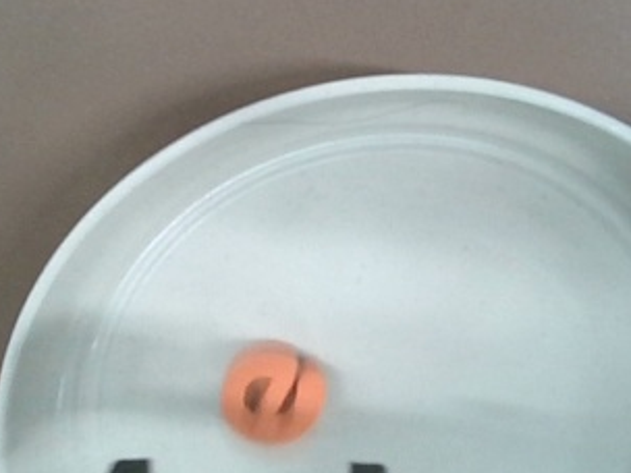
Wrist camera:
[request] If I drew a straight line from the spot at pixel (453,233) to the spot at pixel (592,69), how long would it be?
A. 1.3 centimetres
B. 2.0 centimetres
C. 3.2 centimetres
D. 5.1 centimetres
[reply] D. 5.1 centimetres
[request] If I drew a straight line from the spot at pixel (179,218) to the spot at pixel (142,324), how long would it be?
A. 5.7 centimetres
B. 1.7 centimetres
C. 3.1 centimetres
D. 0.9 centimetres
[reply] C. 3.1 centimetres
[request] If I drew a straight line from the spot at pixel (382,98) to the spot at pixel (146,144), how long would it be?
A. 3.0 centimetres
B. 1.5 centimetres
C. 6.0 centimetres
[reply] C. 6.0 centimetres
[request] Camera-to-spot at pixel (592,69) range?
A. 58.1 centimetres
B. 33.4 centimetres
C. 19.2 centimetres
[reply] C. 19.2 centimetres
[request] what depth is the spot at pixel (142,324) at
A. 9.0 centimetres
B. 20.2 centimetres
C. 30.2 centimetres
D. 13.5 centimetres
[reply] B. 20.2 centimetres
